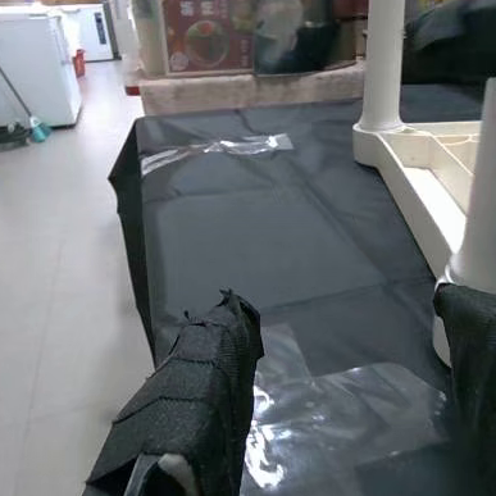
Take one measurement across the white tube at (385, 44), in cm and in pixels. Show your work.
Real span ≈ 3.2 cm
Edges: (367, 44), (401, 45)
Span in the image = √((401 − 367)² + (45 − 44)²) = 34 px
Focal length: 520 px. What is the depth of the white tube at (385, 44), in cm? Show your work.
Depth = focal length × real span ÷ span in the image = 520 × 3.2 ÷ 34 = 48.9 cm
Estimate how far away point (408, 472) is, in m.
0.198
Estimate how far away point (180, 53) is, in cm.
107.7
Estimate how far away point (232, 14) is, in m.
1.070
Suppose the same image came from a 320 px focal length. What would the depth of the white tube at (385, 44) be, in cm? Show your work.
Depth = focal length × real span ÷ span in the image = 320 × 3.2 ÷ 34 = 30.1 cm
